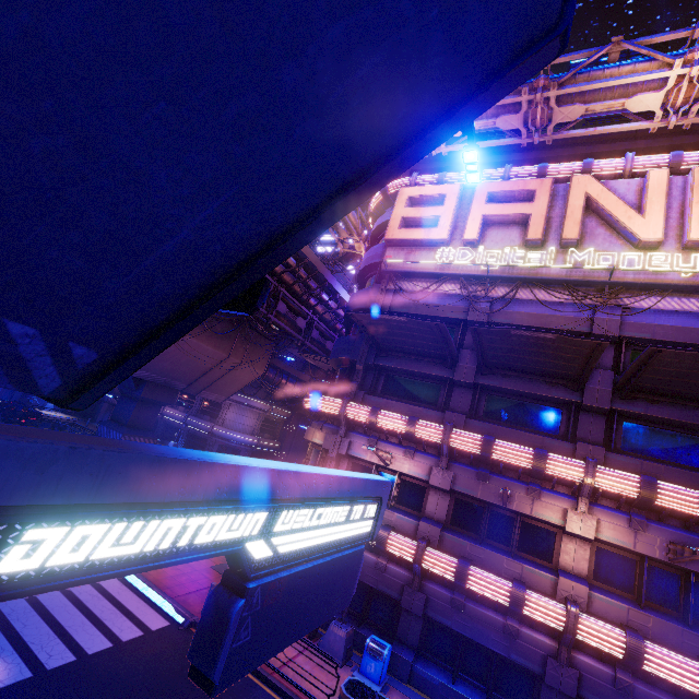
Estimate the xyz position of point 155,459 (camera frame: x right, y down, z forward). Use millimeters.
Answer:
(-1044, 591, 1882)

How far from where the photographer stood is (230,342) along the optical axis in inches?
1030

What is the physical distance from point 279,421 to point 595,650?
41625mm

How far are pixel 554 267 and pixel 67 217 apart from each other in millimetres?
16239

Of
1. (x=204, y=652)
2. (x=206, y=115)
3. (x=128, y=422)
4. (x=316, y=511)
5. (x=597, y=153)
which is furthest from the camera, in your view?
(x=128, y=422)

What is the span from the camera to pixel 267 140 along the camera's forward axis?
2160mm

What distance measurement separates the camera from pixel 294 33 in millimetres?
1816

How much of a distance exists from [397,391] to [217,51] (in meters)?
16.7

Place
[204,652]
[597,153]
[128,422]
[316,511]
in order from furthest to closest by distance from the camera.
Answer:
[128,422], [597,153], [316,511], [204,652]

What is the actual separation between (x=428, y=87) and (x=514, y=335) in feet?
36.0

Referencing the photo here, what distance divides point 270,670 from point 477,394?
1254 centimetres

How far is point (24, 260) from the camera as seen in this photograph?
6.96 feet

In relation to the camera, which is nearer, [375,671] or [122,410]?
[375,671]

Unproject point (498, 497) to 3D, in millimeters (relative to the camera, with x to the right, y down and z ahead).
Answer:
(5875, 5832, 13773)

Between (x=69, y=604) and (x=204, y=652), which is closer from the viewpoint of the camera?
(x=204, y=652)

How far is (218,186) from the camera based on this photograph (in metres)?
2.25

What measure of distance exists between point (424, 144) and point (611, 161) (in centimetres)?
1885

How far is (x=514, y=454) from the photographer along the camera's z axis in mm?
13328

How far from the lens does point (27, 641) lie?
32.1ft

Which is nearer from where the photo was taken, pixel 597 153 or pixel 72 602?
pixel 72 602

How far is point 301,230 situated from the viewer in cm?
271

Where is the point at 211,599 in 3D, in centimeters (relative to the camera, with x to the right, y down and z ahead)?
(-108, 195, 273)

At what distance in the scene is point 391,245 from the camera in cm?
1877
